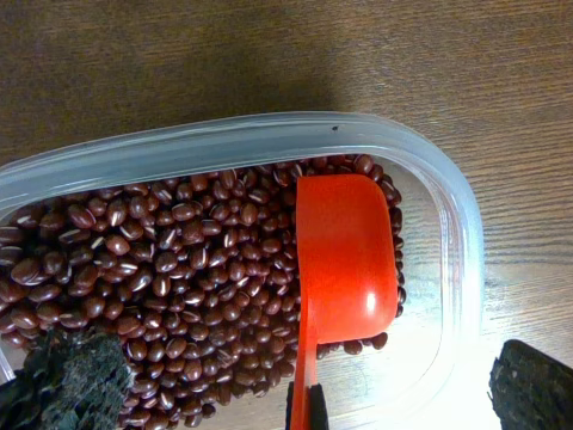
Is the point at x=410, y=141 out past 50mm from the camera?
Yep.
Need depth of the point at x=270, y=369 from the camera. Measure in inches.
6.1in.
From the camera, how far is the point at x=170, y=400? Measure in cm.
14.7cm.
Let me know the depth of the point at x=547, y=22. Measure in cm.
16.2cm.
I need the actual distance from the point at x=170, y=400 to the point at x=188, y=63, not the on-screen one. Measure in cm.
13.2cm.
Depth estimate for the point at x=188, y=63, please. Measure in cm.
16.1cm.
